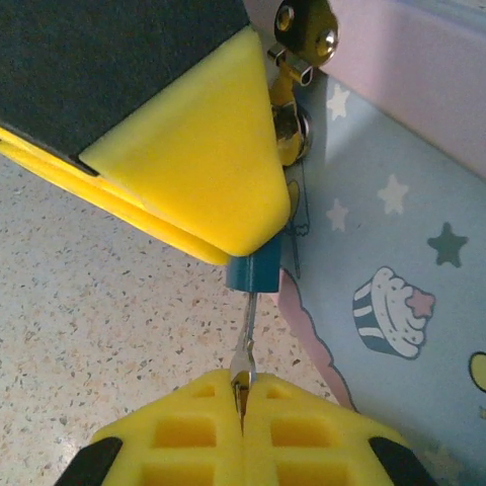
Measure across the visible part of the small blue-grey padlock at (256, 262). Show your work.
Actual size ≈ 1.1 cm
Edges: (230, 261), (280, 264)
Size in the image = √((280 - 230)² + (264 - 261)²) = 50 px
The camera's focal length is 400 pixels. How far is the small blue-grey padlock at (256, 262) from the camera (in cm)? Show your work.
Depth = focal length · actual size / size in the image = 400 · 1.1 / 50 = 8.8 cm
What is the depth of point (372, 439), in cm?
6.3
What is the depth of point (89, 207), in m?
0.255
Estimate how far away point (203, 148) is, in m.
0.065
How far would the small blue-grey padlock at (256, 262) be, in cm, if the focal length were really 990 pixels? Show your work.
Depth = focal length · actual size / size in the image = 990 · 1.1 / 50 = 21.8 cm
